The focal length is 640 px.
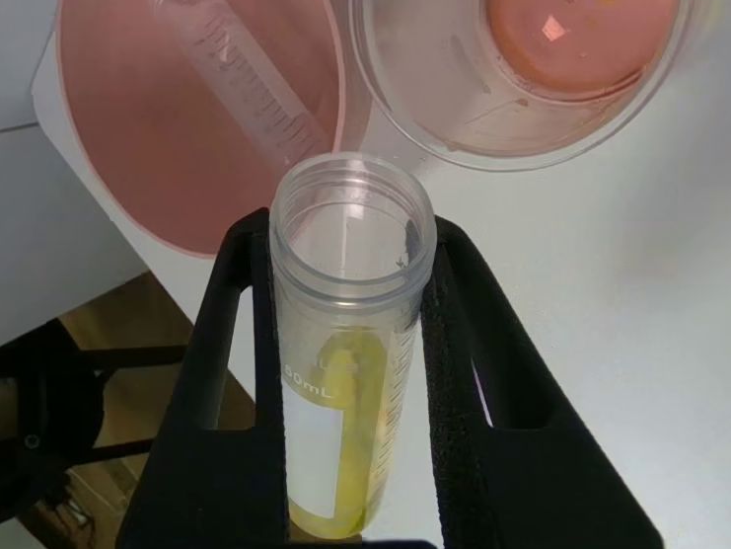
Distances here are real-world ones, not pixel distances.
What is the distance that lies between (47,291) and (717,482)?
26.36 inches

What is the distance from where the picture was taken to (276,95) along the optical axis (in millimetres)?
267

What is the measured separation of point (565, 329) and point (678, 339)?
0.04 metres

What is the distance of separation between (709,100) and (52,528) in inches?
101.72

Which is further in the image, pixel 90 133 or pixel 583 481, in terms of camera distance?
pixel 90 133

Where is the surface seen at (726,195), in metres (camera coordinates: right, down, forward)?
(0.131, -0.029, 0.247)

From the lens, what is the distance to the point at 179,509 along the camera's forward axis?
6.9 centimetres

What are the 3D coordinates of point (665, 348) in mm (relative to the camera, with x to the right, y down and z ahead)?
(122, 30, 278)

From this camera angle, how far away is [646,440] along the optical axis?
0.972 ft

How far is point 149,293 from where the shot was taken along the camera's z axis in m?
1.62

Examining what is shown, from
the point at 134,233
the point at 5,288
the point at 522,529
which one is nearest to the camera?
the point at 522,529

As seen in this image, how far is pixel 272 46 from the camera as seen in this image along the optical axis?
0.971 feet

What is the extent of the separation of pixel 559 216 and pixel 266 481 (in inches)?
9.04

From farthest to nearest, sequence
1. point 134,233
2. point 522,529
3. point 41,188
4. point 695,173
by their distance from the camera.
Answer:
point 41,188 → point 134,233 → point 695,173 → point 522,529

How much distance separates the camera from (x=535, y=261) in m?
0.29

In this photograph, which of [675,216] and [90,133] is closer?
[675,216]

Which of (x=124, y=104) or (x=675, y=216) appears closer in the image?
(x=675, y=216)

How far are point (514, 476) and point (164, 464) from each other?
0.04 metres

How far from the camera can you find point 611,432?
0.994ft

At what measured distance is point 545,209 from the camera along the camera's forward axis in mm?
279

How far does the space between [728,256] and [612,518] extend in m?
0.22

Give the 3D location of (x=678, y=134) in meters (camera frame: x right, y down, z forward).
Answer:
(0.114, -0.052, 0.246)

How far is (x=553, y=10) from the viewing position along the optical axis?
9.64 inches
